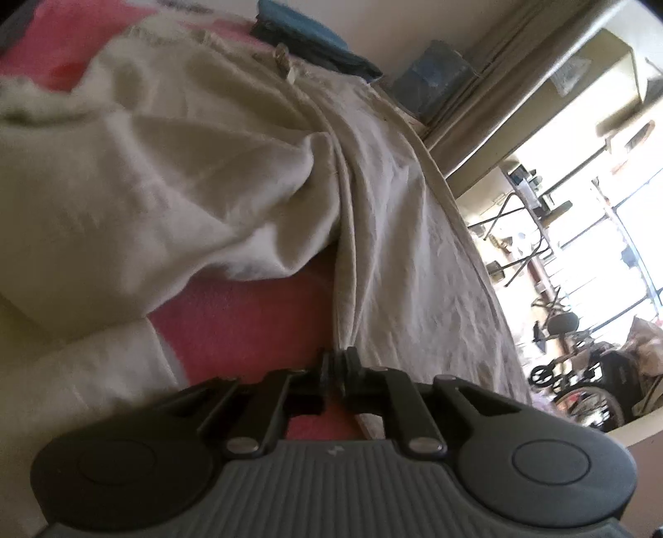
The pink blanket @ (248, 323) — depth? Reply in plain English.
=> The pink blanket @ (248, 323) sits 14.2 cm from the camera.
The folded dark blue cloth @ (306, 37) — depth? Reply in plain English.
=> The folded dark blue cloth @ (306, 37) sits 38.4 cm from the camera.
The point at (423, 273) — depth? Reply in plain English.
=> The point at (423, 273) sits 24.3 cm from the camera.
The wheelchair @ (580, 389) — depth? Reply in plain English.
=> The wheelchair @ (580, 389) sits 117.0 cm from the camera.
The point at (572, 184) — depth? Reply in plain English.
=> The point at (572, 184) sits 180.3 cm from the camera.
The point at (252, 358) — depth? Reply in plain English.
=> The point at (252, 358) sits 13.4 cm from the camera.
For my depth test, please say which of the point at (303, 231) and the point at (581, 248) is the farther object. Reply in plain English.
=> Of the point at (303, 231) and the point at (581, 248), the more distant from the viewpoint is the point at (581, 248).
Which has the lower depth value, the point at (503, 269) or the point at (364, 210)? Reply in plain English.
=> Of the point at (364, 210) and the point at (503, 269), the one nearer the lens is the point at (364, 210).
